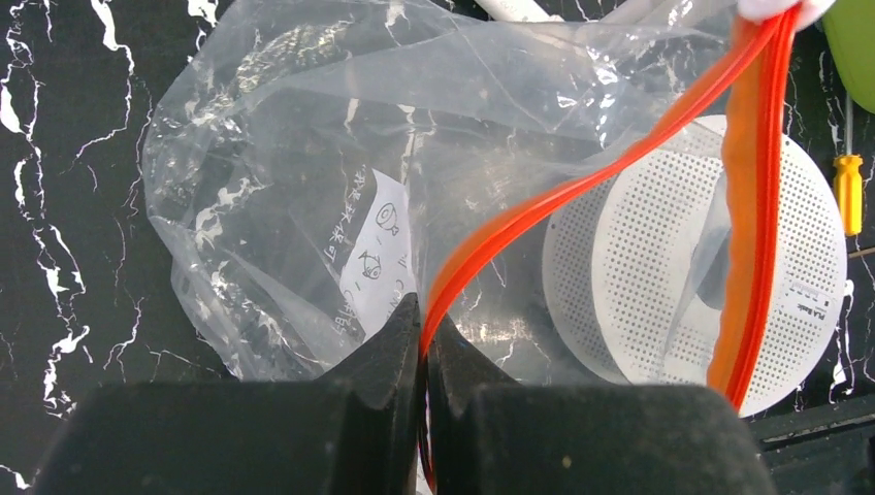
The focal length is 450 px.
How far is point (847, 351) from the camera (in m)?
0.40
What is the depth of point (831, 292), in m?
0.30
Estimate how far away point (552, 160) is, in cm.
30.8
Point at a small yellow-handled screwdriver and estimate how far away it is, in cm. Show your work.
Location: (848, 180)
Edge pixels: (848, 94), (848, 235)
Apparent size = 235 - 94 = 141 px
Actual size ≈ 12.7 cm
Depth = focal length · actual size / apparent size = 450 · 12.7 / 141 = 40.5 cm
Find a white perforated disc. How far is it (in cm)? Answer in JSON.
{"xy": [621, 241], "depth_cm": 26.8}
